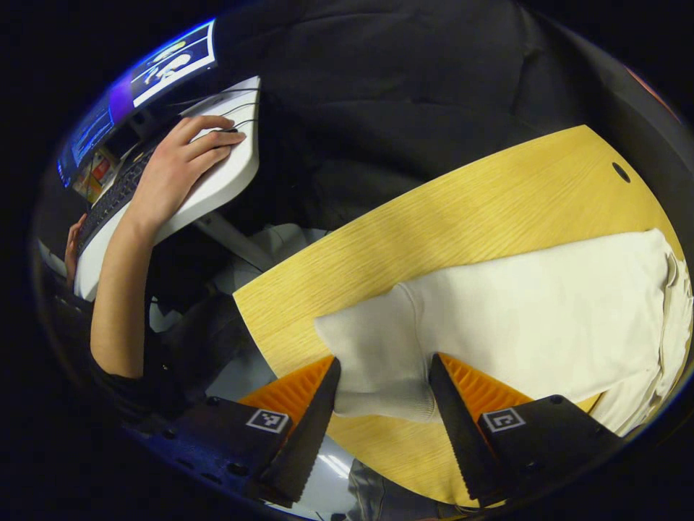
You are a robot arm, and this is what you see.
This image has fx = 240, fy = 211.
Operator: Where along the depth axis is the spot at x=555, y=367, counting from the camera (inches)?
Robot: Depth: 4.3 in.
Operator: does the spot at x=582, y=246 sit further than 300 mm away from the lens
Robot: no
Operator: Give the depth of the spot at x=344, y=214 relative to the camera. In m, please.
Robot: The depth is 1.031 m.
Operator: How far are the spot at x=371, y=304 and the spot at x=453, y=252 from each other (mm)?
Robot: 76 mm or so.
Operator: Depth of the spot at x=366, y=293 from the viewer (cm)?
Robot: Around 15.4 cm.
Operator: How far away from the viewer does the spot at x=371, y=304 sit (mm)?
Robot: It's about 147 mm away.
